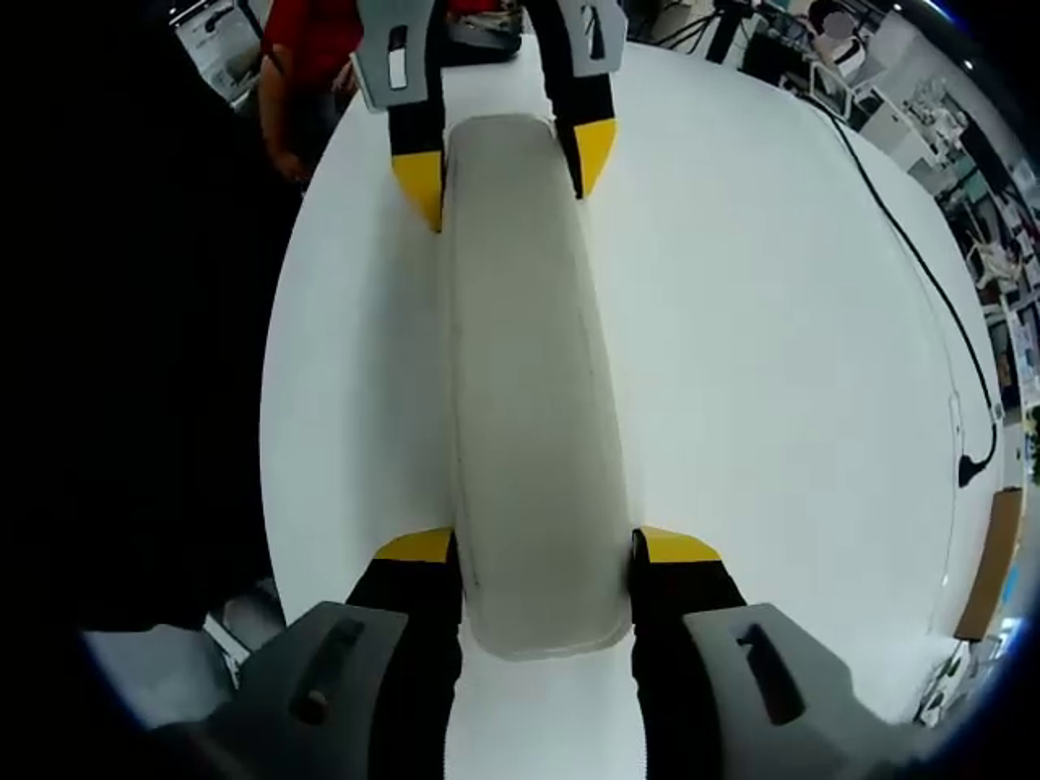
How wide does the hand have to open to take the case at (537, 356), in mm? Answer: about 51 millimetres
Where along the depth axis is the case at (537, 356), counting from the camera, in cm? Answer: about 10.8 centimetres
